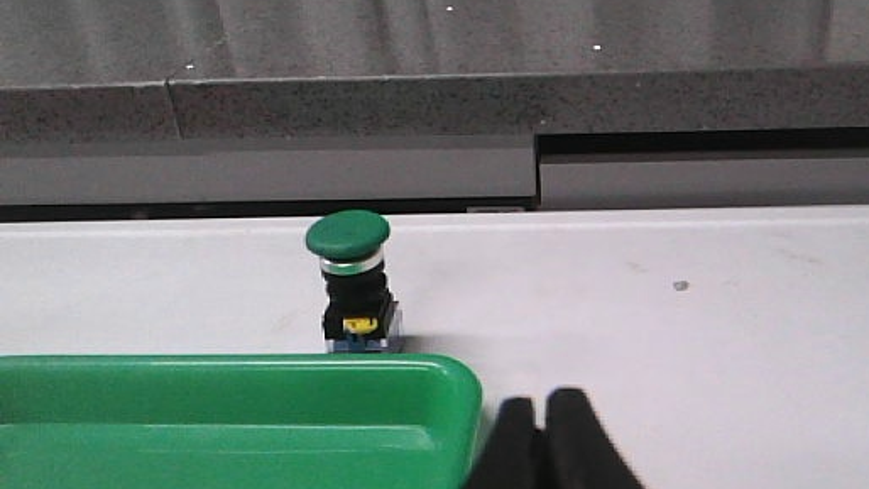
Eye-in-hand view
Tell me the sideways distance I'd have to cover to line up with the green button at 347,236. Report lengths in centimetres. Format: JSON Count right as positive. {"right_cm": -9.0}
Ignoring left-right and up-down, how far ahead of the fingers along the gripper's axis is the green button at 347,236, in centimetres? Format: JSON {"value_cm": 25.3}
